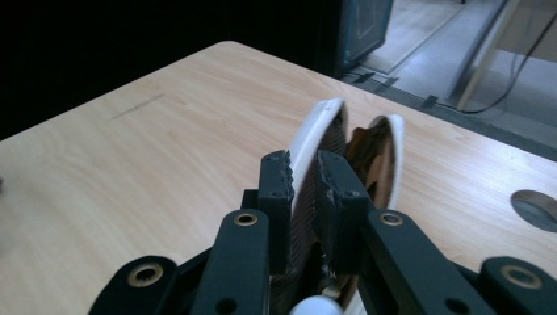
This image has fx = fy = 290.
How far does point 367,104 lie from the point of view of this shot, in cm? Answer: About 40.8cm.
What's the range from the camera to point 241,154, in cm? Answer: It's roughly 34.3cm from the lens.
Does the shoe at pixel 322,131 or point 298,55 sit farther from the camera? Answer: Point 298,55 is the more distant one.
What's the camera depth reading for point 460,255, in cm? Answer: About 24.8cm from the camera.
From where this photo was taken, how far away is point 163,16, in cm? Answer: The camera is 91.4cm from point 163,16.
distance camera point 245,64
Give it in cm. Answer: Somewhere near 49.9cm.
